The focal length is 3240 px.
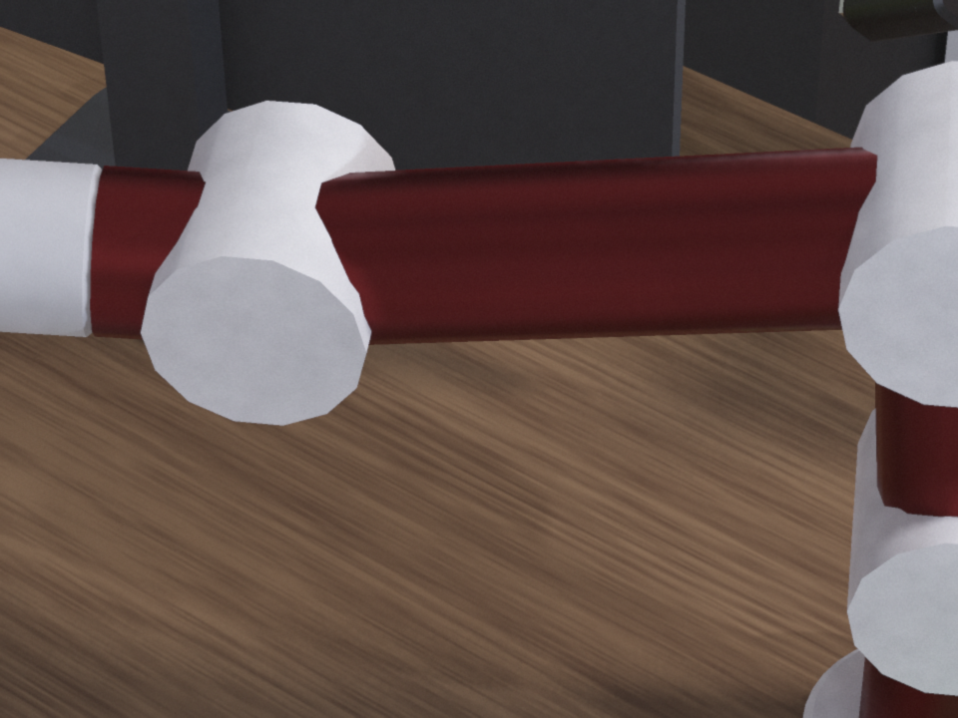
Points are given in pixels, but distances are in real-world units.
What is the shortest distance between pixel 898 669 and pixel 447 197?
26.6 cm

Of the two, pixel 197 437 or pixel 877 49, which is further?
pixel 877 49

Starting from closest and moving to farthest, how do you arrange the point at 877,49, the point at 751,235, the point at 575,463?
the point at 751,235, the point at 575,463, the point at 877,49

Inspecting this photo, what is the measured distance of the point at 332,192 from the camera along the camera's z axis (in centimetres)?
126.0

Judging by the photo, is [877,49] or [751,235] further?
[877,49]

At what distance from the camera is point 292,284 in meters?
1.233

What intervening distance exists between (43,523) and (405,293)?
363 millimetres

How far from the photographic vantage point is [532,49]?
1.485 m

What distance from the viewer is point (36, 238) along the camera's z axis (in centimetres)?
125.4

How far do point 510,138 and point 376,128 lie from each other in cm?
7.8

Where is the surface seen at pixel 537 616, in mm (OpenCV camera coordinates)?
(27, 119, 1492)

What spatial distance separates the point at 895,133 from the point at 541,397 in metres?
0.436

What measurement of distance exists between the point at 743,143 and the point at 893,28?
0.570ft

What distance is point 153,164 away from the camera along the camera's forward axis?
1633mm

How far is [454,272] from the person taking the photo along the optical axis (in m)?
1.232

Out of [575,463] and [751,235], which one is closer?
[751,235]

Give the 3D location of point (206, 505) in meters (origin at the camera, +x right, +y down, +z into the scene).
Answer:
(-0.131, 0.070, 1.548)

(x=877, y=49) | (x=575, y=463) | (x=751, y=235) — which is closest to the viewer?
(x=751, y=235)

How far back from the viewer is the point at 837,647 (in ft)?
4.842

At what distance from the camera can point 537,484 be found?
1.556 meters

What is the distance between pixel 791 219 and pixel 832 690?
295mm

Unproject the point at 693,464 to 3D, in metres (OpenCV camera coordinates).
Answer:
(0.104, 0.051, 1.565)

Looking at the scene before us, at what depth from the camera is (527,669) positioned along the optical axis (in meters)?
1.469
